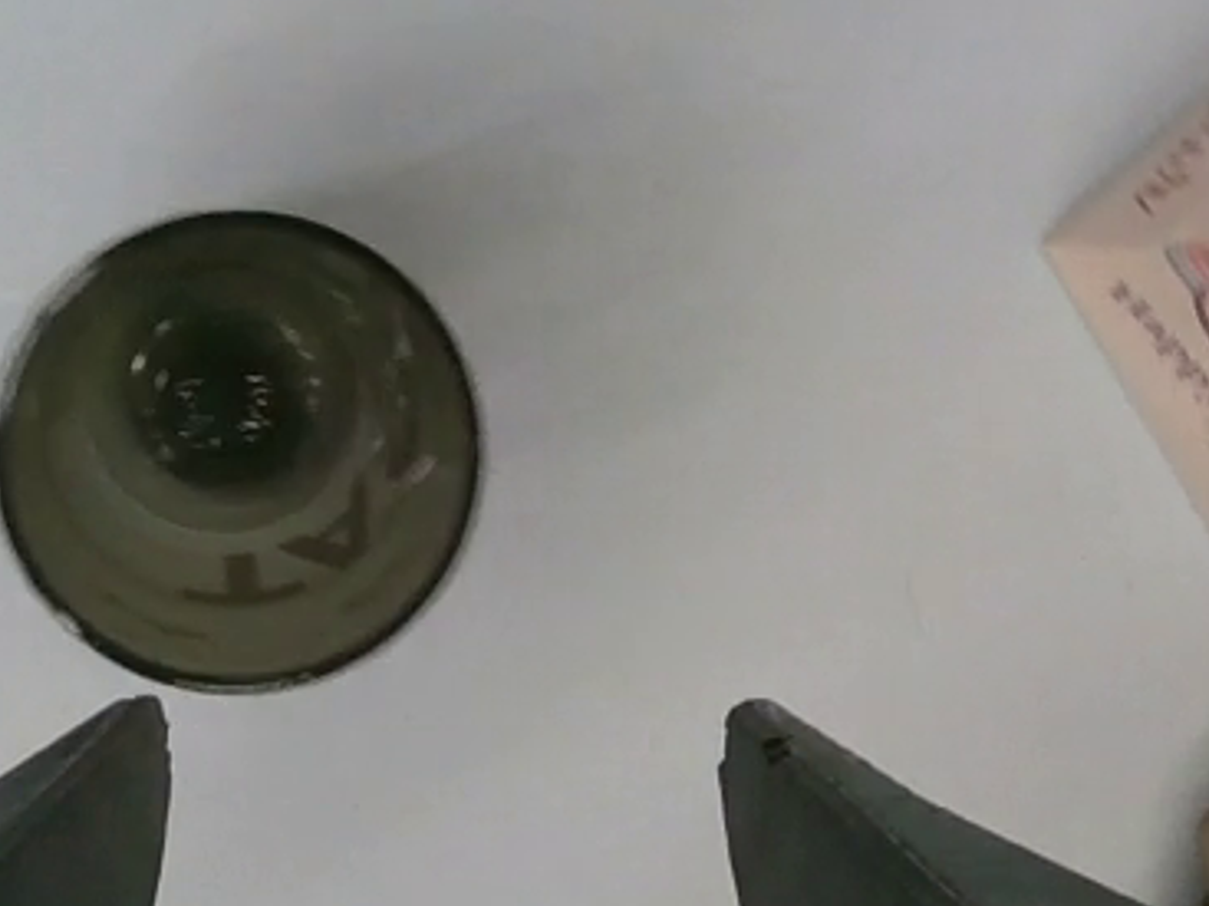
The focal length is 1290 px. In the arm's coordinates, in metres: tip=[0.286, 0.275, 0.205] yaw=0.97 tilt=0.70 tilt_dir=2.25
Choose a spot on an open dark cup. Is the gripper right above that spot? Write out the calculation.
Open dark cup: at (235, 453)
Where the gripper would land: (282, 484)
Gap right in the image ≈ -0.011 m
Gap up in the image ≈ 0.008 m
Image right, in the arm's axes = (cos(yaw), sin(yaw)) = (cos(0.97), sin(0.97)) = (0.565, 0.825)
Image up, in the arm's axes = (-sin(yaw), cos(yaw)) = (-0.825, 0.565)
Move = gap right * image right + gap up * image up = -0.011 * (0.565, 0.825) + 0.008 * (-0.825, 0.565) = (-0.013, -0.005) m
Goal = tip + move = (0.286, 0.275) + (-0.013, -0.005) = (0.273, 0.270) m
Length of the move = sqrt((-0.013)^2 + (-0.005)^2) = 0.014 m
Lined up (within 0.02 m)? 0.014 < 0.02, so yes
